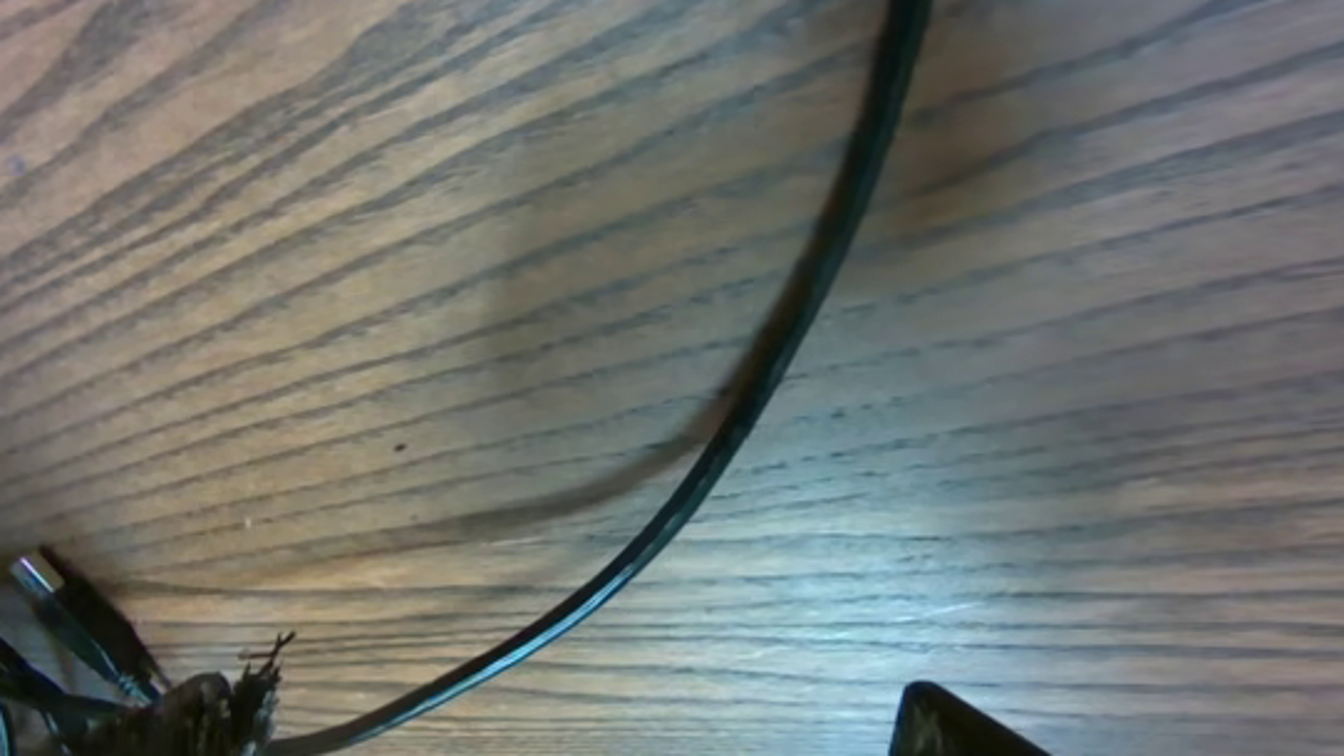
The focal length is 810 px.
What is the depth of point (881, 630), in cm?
15.8
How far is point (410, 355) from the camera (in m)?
0.156
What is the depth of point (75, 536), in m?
0.212
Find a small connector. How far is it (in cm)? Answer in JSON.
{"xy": [83, 618], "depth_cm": 21.8}
